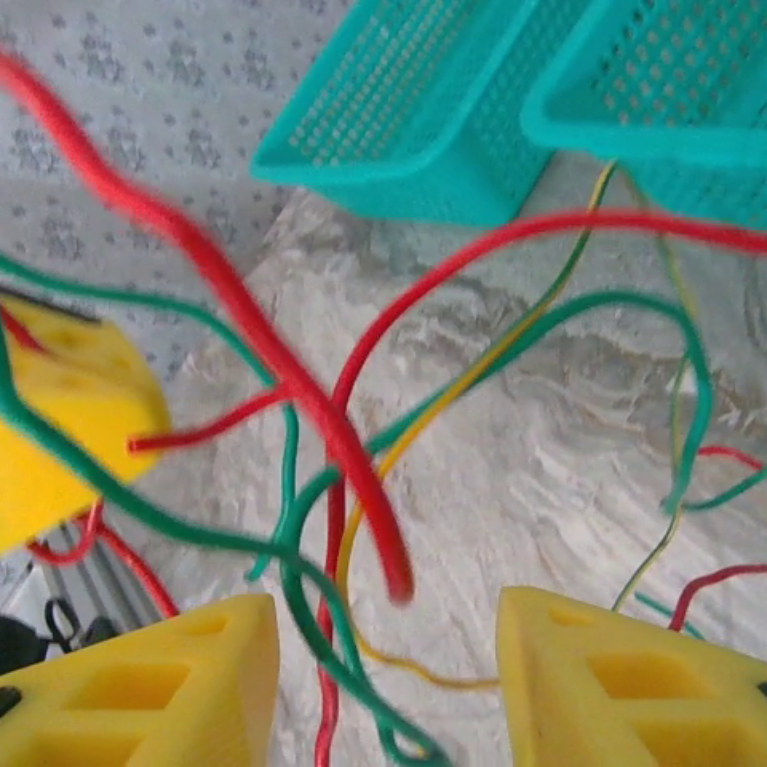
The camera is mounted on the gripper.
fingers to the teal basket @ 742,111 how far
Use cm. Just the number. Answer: 38.4
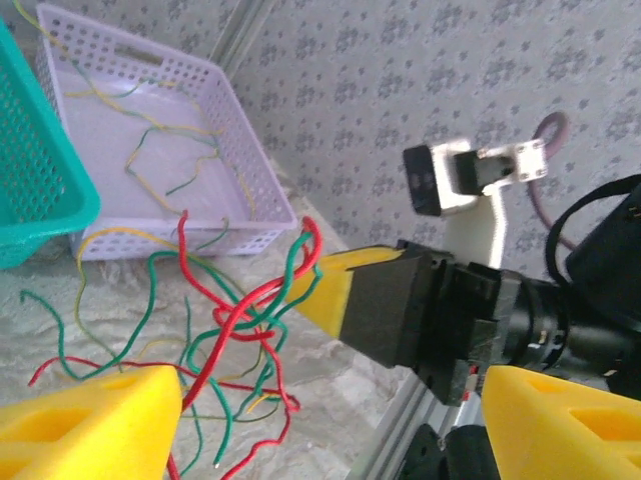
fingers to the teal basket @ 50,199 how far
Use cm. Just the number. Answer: 35.5
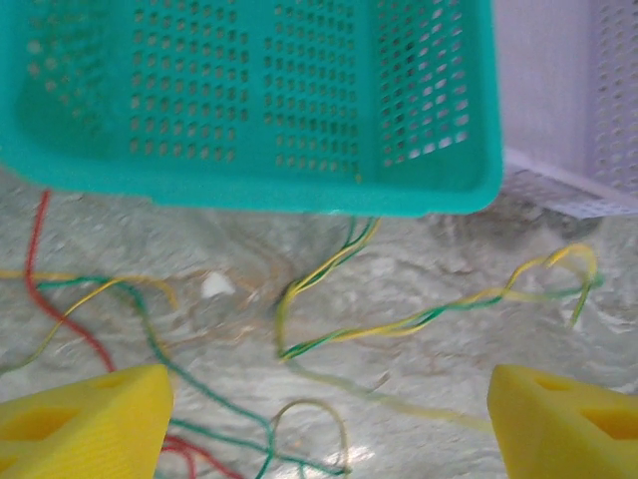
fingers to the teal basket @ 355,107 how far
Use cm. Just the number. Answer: 27.1
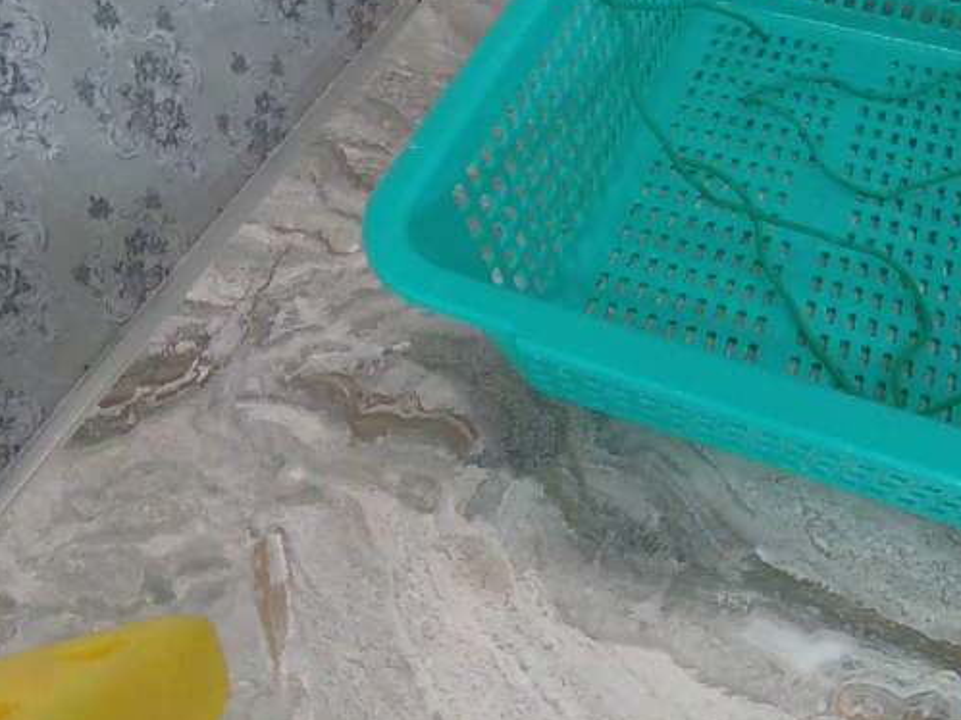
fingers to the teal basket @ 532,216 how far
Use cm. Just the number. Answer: 23.5
